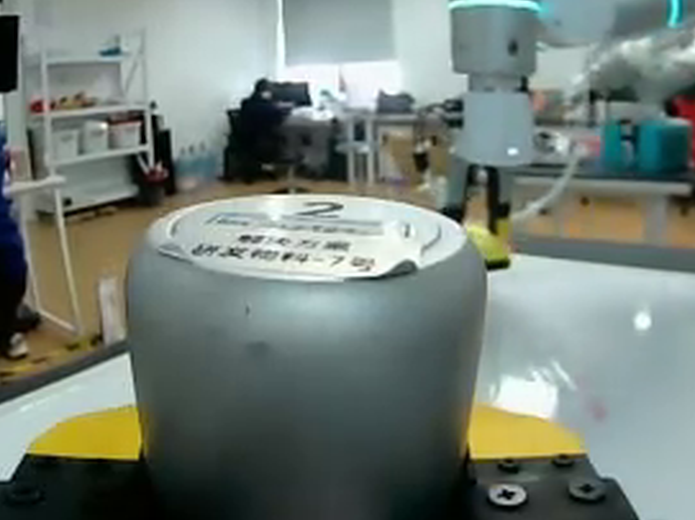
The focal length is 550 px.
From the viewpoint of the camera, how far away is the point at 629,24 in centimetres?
58.8

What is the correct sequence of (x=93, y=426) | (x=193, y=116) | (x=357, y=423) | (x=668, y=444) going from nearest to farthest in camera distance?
1. (x=357, y=423)
2. (x=93, y=426)
3. (x=668, y=444)
4. (x=193, y=116)

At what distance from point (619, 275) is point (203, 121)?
18.139 ft

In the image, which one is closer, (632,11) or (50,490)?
(50,490)

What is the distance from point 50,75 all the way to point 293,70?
272.9 cm

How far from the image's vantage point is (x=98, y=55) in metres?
4.483

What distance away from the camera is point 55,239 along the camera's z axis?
154.49 inches

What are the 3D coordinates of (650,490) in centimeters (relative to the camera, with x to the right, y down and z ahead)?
(20.9, 16.8, 31.2)

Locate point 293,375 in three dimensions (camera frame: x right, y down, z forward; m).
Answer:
(-0.006, 0.014, 0.063)

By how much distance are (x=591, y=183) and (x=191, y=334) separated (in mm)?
1680

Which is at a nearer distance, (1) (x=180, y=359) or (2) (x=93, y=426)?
(1) (x=180, y=359)

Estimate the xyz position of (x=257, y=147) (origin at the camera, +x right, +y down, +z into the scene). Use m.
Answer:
(-0.980, -1.225, 5.793)

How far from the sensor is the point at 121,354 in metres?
0.537

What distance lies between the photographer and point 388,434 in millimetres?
68

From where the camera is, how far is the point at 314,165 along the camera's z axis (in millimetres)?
5687

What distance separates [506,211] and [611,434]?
0.334 m

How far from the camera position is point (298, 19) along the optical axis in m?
5.646

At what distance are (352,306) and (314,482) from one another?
0.081ft

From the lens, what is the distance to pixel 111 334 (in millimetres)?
2163

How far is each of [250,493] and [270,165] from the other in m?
5.907

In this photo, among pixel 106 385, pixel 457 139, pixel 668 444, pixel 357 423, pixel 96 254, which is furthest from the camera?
pixel 96 254

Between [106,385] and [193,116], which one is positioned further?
[193,116]

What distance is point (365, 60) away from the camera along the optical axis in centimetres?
552.9
